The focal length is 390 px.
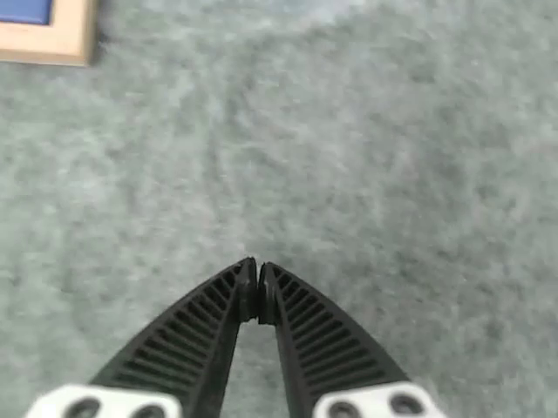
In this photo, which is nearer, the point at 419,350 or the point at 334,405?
the point at 334,405

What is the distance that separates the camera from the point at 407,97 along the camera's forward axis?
15.5 cm

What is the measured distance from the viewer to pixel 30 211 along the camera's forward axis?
0.433ft

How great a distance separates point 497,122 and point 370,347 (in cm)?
11.7

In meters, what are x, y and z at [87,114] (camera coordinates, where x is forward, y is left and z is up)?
(0.138, 0.070, 0.033)

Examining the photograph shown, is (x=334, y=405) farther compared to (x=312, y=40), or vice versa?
(x=312, y=40)

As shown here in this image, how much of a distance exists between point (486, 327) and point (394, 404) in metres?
0.094

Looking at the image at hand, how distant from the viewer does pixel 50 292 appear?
13.0 cm

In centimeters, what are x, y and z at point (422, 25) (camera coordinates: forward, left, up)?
(16.0, -5.5, 7.4)

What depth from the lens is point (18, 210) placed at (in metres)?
0.132

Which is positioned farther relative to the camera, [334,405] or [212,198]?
[212,198]

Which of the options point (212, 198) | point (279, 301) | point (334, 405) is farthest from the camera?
point (212, 198)

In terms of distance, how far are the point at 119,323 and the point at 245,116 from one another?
8.4cm

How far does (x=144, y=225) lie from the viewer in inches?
5.37

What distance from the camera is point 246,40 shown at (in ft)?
0.487

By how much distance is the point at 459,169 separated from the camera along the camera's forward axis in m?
0.155

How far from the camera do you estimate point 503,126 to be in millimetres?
160

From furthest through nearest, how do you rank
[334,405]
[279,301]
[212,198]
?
[212,198], [279,301], [334,405]

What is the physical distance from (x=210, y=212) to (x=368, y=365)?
78mm

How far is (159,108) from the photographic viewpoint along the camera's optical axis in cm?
14.2

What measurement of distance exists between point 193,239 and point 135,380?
0.063 meters

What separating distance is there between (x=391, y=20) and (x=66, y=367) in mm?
173

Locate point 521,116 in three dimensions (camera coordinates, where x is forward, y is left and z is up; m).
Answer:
(0.161, -0.096, 0.038)
